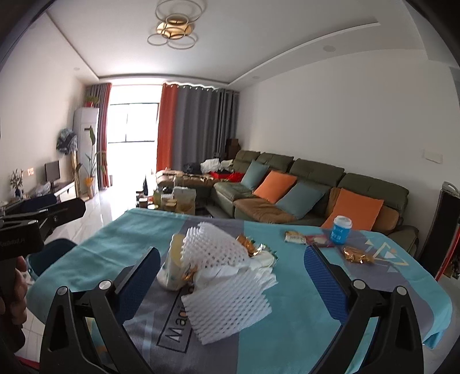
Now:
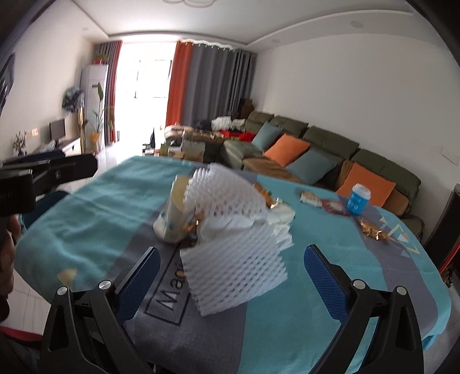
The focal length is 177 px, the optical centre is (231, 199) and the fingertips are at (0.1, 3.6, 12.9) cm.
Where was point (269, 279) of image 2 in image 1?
[256, 313]
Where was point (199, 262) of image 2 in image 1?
[197, 304]
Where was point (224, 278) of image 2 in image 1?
[217, 315]
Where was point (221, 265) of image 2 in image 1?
[215, 305]
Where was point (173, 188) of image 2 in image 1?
[171, 247]
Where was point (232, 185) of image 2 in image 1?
[218, 242]
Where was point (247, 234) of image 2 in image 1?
[234, 280]
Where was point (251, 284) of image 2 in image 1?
[240, 318]
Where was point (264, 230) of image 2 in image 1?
[248, 275]
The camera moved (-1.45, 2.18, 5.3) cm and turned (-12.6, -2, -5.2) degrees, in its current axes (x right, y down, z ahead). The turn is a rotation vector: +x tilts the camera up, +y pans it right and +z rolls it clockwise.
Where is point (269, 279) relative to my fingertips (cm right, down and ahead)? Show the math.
Same point in image 1: (256, 313)
Lens distortion: too large to triangulate
Estimated depth ≈ 18.4 cm
Right of the camera ≈ 4.4 cm
Down from the camera ≈ 9.1 cm
Offset = (right, down, depth) - fingertips = (4.4, 9.1, 18.4) - (0.1, 3.6, 12.9) = (4.3, 5.5, 5.5) cm
Between the fingers? no
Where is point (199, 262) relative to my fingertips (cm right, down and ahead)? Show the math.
Same point in image 1: (197, 304)
Lens distortion: too large to triangulate
Estimated depth ≈ 17.0 cm
Right of the camera ≈ -3.3 cm
Down from the camera ≈ 6.4 cm
Offset = (right, down, depth) - fingertips = (-3.3, 6.4, 17.0) - (0.1, 3.6, 12.9) = (-3.4, 2.8, 4.1) cm
Between the fingers? no
